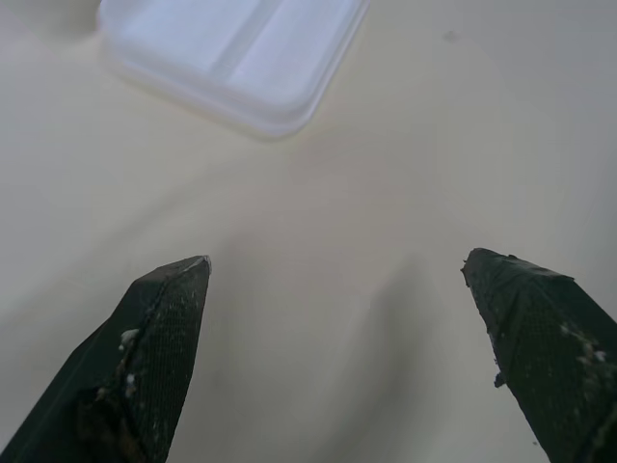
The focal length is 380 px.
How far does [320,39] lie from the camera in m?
0.17

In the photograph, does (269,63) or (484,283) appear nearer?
(484,283)

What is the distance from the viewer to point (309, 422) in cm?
11.5

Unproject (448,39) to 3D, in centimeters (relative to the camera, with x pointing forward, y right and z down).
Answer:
(19.8, 7.4, -10.2)

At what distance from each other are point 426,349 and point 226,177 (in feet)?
0.31

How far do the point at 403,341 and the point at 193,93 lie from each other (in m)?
0.12

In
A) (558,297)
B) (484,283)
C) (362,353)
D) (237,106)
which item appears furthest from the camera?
(237,106)

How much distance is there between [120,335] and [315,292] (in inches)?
3.06

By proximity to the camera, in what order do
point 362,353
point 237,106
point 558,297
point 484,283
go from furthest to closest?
point 237,106
point 362,353
point 484,283
point 558,297

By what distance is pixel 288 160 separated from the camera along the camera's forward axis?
0.495ft

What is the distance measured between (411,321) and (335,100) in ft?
0.32

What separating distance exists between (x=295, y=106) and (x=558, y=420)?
0.14 metres

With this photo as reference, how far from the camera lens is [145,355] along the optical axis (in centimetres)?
6.3

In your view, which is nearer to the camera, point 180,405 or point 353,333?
point 180,405

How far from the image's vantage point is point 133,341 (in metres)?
0.06

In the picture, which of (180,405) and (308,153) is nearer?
(180,405)

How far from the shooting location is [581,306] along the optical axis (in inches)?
2.60

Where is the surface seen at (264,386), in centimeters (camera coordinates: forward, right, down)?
(11.3, -1.3, 4.6)

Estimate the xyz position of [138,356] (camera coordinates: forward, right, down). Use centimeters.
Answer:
(6.2, -2.8, 2.0)

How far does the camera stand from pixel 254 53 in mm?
165

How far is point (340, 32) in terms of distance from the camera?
177 mm

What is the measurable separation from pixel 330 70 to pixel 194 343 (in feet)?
0.44

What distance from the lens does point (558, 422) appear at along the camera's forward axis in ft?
0.22
